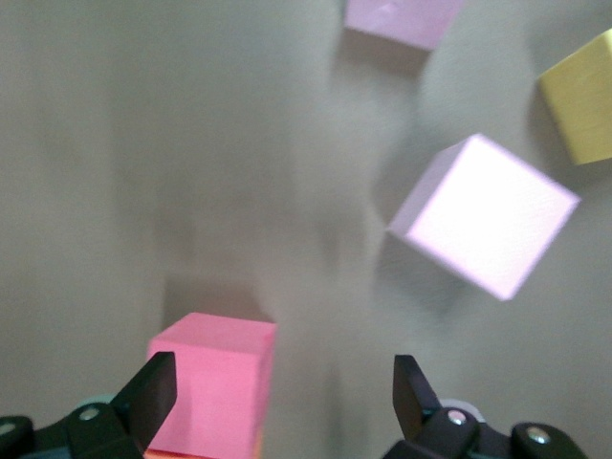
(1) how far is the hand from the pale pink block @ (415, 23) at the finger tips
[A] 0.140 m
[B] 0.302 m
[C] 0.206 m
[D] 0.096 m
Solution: [C] 0.206 m
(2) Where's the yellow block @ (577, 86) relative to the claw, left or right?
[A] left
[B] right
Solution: [B] right
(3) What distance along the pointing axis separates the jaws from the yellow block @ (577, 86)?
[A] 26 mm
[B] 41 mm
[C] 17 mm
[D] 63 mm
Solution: [D] 63 mm
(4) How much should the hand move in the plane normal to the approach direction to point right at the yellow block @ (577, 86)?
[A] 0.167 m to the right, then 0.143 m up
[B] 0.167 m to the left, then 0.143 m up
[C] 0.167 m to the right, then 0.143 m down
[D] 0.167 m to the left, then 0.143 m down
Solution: [A] 0.167 m to the right, then 0.143 m up
